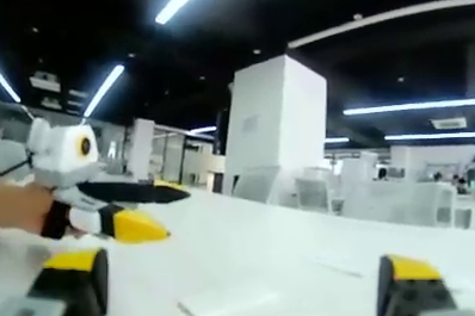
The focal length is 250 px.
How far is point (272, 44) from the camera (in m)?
3.235
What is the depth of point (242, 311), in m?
0.202
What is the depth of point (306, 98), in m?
3.278
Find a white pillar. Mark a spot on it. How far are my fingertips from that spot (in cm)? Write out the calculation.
Where the fingertips would meet: pixel (259, 237), depth ≈ 12.8 cm
White pillar: pixel (276, 125), depth ≈ 294.7 cm
Ahead = object depth − fingertip depth = 294.7 − 12.8 = 281.9 cm
Right of the fingertips ≈ 42.9 cm
Down from the fingertips ≈ -16.7 cm
Distance = √(ahead² + right² + down²) = √(281.9² + 42.9² + (-16.7)²) = 285.6 cm
